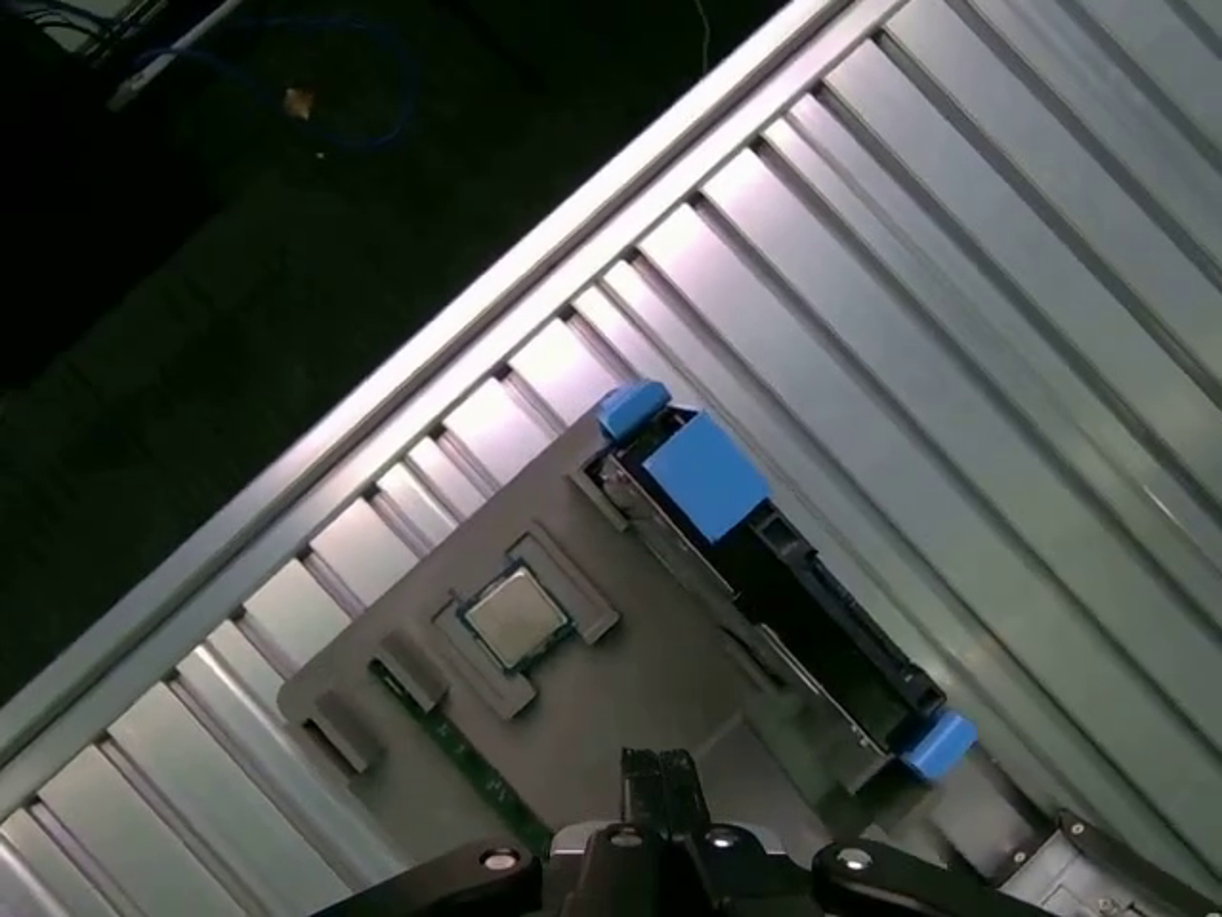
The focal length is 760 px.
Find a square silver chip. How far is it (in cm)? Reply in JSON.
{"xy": [516, 619], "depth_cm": 31.3}
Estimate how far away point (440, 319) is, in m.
0.338
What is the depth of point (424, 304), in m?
1.142
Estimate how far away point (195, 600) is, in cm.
33.0
